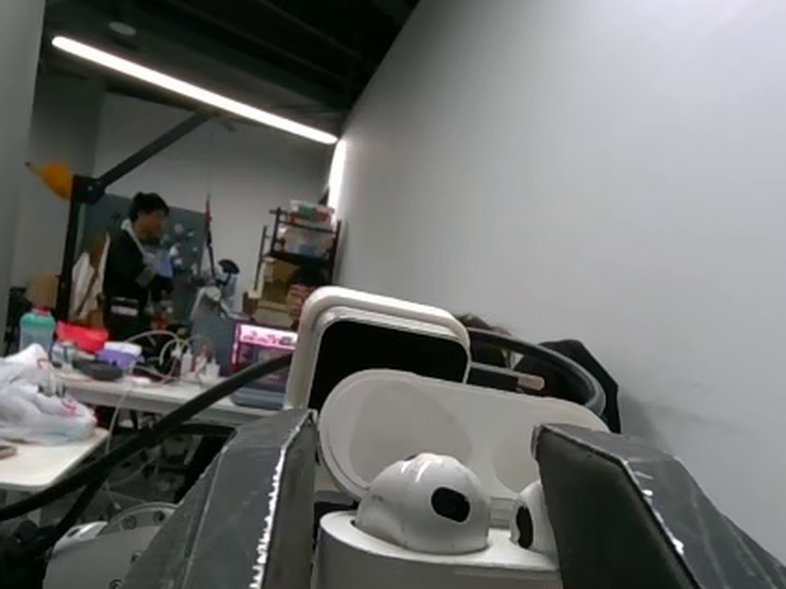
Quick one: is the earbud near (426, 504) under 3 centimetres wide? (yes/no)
Yes.
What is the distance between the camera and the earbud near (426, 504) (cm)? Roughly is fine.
Roughly 11 centimetres.
